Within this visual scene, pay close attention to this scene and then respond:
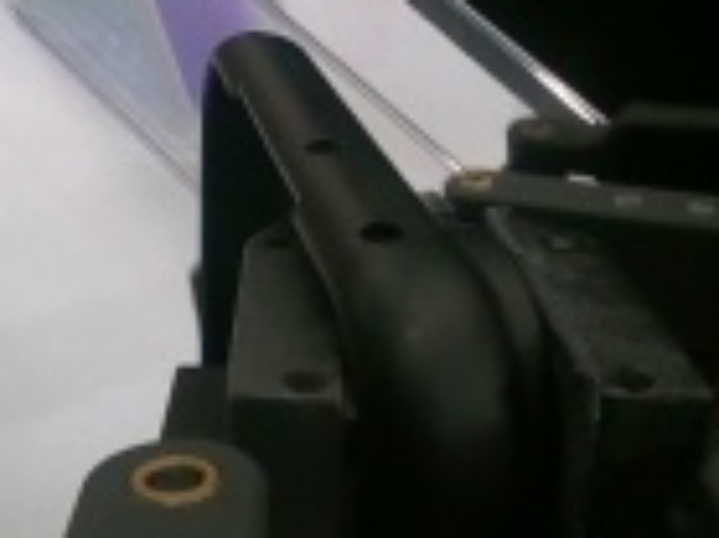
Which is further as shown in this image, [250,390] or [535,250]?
[535,250]

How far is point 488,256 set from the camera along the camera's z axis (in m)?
0.100

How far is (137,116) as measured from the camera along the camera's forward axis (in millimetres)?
394

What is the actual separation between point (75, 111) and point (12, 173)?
0.046 meters

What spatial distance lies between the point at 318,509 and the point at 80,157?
0.308 meters

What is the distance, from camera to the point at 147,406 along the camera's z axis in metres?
0.304

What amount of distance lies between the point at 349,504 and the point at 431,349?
13mm

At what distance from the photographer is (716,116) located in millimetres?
173

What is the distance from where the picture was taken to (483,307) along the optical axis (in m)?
0.089

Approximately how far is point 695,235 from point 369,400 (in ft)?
0.267

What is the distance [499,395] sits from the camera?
84mm

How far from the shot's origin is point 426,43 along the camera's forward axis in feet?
1.407

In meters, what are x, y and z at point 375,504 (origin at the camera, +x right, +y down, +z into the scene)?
(0.001, 0.018, 0.084)

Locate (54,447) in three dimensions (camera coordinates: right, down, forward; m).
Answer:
(-0.077, 0.045, 0.279)

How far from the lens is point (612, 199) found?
16.2cm

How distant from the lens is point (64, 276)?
1.064ft

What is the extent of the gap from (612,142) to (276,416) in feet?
0.368

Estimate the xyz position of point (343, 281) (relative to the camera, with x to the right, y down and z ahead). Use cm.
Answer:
(-0.1, 0.1, 9.2)

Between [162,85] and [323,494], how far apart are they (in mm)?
335
